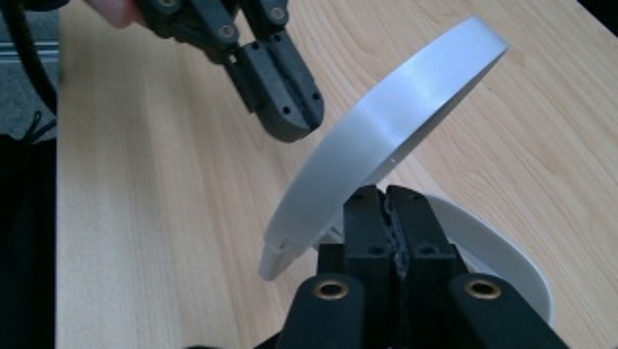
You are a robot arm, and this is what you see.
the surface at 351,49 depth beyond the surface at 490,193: 8.9 centimeters
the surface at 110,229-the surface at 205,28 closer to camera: the surface at 205,28
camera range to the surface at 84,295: 22.8 centimeters
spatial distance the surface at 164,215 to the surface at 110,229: 3.0 centimeters
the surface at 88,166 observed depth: 27.8 centimeters
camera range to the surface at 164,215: 26.4 centimeters
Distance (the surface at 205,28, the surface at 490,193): 23.5 centimeters
